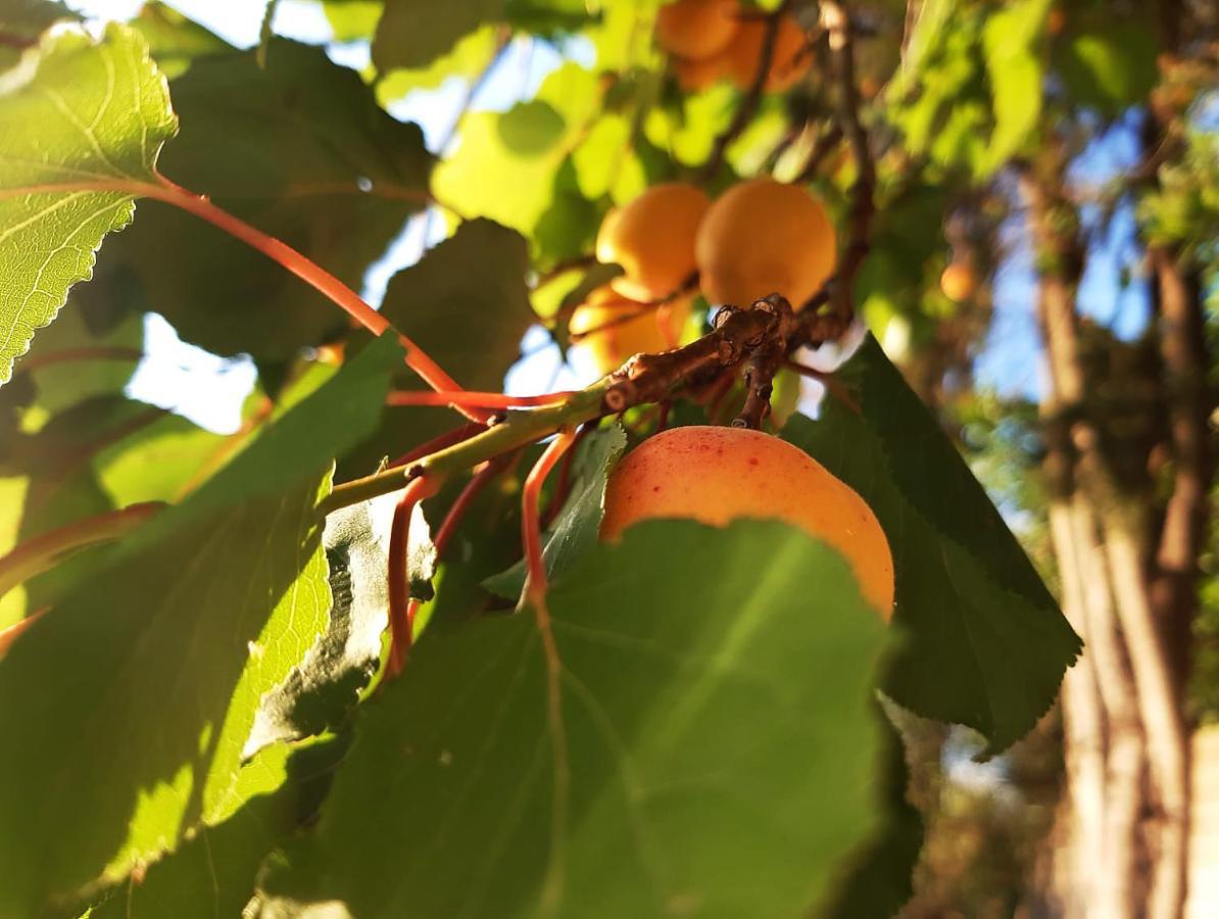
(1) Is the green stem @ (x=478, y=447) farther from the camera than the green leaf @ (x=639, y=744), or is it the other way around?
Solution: the green stem
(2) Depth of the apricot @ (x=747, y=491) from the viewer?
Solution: Looks like 19.4 centimetres.
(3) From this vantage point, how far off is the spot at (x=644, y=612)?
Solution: Estimated at 16.4 centimetres.
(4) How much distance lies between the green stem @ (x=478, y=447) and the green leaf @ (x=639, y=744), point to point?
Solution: roughly 7.1 centimetres
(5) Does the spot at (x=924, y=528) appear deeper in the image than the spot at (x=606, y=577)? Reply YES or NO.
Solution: YES
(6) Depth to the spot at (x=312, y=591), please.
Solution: I'd say 19.4 centimetres.
